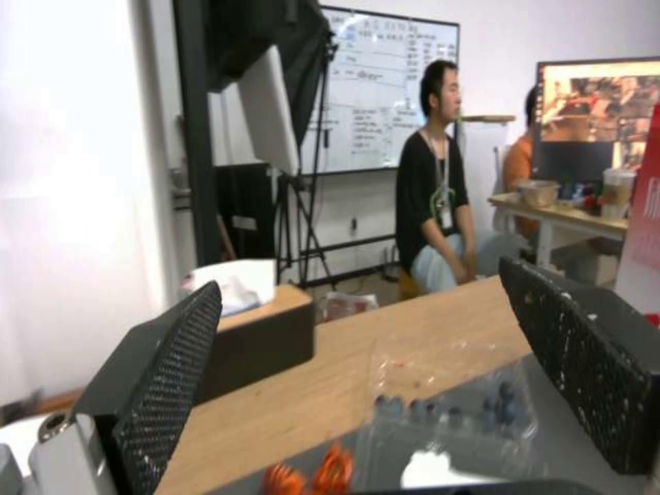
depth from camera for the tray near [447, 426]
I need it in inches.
about 15.6 in
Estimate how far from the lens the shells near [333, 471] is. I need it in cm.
about 33.3 cm
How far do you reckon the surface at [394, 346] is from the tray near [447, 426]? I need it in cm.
about 16.1 cm
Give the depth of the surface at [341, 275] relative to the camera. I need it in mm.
about 2871 mm
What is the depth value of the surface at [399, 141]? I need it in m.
about 2.668 m
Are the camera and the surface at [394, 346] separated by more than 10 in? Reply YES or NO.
YES
